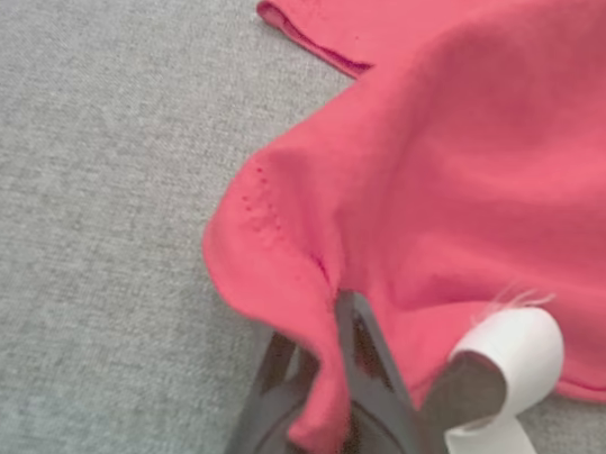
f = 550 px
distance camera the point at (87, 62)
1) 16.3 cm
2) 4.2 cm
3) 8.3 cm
1
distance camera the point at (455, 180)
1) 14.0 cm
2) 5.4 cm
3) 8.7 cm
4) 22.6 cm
1
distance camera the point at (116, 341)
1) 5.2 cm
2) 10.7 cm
2
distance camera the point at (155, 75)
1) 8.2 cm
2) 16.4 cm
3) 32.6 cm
2
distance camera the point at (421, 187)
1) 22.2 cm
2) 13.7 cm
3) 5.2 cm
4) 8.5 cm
2
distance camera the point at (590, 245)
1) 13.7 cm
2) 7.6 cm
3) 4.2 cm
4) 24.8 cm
1
